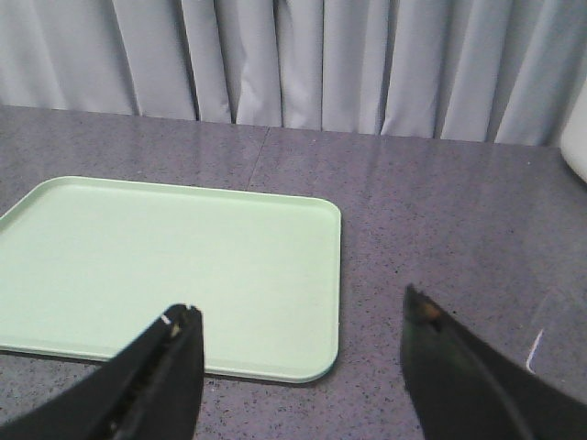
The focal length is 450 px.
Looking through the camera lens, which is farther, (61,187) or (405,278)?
(61,187)

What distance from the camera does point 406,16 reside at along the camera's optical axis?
2.144ft

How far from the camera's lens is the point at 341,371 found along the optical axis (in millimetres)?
364

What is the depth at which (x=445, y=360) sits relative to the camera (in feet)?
0.283

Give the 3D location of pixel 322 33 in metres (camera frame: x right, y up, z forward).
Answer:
(0.048, 0.268, 0.693)

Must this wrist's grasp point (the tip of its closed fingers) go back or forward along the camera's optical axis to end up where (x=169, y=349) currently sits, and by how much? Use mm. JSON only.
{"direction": "back", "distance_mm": 26}

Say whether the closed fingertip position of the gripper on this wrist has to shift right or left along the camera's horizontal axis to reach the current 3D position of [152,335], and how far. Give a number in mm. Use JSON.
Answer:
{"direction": "left", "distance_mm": 31}

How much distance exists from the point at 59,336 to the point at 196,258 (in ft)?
0.463

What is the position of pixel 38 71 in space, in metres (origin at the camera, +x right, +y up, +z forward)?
(-0.432, 0.237, 0.780)

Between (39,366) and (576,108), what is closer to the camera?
(39,366)

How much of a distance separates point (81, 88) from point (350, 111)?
0.466m

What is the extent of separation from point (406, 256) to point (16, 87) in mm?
729

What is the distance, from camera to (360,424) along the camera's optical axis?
0.327m

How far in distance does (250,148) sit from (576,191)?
467mm

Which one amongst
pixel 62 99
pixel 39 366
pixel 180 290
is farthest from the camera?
pixel 62 99

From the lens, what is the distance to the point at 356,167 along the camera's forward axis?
2.190 feet

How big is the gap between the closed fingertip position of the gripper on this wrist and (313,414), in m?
0.247

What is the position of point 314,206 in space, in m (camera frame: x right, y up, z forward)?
(0.029, 0.003, 0.559)

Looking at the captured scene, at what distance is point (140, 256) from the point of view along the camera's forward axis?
467mm

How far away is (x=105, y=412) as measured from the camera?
0.223 ft

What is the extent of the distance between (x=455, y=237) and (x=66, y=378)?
0.413m

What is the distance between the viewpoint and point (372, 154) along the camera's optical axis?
0.706 m

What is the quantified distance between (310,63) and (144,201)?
34.8cm

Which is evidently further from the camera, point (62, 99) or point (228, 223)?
point (62, 99)

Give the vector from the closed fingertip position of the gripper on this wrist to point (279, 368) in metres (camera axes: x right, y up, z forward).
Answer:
(-0.012, -0.096, 0.246)

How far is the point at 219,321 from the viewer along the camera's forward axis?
1.313ft

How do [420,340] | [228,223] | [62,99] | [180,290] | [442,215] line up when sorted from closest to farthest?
[420,340] < [180,290] < [228,223] < [442,215] < [62,99]
